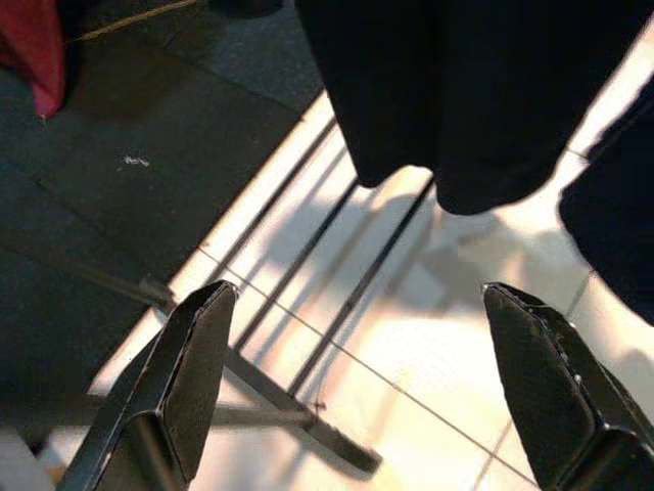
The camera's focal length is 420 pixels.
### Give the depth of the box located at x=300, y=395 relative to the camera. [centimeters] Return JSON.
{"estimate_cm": null}

### The point at x=313, y=154 is how far from the camera in centimeters? Return JSON.
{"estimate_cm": 86.9}

### Find any floor tiles. Give the pixel, then the depth in centimeters. Return JSON.
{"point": [409, 358], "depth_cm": 68.1}

